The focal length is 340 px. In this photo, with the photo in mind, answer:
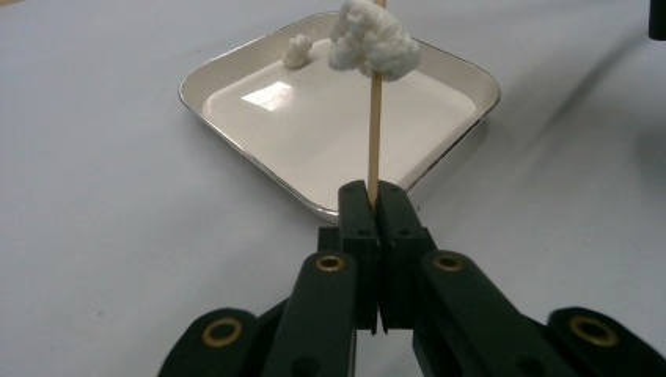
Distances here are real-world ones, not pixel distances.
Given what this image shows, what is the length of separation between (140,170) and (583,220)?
0.23 metres

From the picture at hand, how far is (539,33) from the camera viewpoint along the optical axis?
0.935 ft

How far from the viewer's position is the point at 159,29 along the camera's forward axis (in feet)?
0.90

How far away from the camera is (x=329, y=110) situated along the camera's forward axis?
0.692 ft

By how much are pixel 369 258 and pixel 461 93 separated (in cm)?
18.3

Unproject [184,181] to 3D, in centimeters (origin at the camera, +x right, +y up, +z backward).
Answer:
(-7.7, 0.4, -17.5)

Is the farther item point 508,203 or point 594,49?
point 594,49

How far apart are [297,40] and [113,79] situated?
0.420ft

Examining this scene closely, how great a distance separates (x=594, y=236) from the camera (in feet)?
0.52

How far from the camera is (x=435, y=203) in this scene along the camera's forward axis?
0.17 meters

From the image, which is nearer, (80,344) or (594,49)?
(80,344)

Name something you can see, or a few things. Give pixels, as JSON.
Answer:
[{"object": "tray", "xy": [464, 131]}, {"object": "thin wooden skewer", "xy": [374, 134]}]

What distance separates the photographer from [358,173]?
7.04 inches

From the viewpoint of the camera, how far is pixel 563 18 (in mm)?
306

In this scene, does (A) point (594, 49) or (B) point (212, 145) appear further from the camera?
(A) point (594, 49)

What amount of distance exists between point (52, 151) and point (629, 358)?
0.805ft

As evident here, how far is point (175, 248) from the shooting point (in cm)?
15.1

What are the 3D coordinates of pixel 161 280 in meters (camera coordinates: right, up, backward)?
(-0.072, -0.038, -0.141)
